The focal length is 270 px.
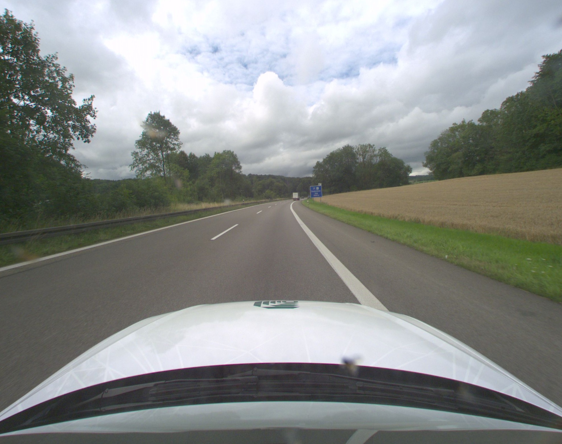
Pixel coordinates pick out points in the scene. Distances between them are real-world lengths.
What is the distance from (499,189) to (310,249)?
37158 mm

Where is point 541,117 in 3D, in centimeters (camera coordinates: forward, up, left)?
(6212, 2370, -5926)

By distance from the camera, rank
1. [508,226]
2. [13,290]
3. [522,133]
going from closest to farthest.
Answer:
[13,290]
[508,226]
[522,133]

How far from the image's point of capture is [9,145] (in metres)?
8.97

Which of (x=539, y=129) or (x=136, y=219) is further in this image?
(x=539, y=129)

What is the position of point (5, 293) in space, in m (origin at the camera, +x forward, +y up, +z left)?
(4.56, -1.18, 4.67)

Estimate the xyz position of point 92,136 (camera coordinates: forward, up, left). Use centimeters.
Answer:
(1907, 619, 1391)

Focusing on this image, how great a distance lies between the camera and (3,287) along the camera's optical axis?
493 centimetres

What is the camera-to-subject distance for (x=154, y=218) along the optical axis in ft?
51.4

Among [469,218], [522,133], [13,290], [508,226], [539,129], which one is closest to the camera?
[13,290]

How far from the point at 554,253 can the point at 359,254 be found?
193 inches

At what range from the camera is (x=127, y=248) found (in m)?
8.74

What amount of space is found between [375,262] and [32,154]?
1232 cm

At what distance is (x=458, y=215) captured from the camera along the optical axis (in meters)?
19.2

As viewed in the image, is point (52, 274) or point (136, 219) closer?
point (52, 274)

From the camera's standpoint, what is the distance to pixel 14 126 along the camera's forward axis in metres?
10.1

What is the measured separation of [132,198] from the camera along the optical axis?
18.0 meters

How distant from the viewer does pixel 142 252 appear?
313 inches

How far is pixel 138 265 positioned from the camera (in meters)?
6.49

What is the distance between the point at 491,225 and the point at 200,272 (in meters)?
14.8

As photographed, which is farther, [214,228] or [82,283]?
[214,228]

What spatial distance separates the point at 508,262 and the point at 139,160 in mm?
57392

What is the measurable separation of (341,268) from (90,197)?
16.6 m
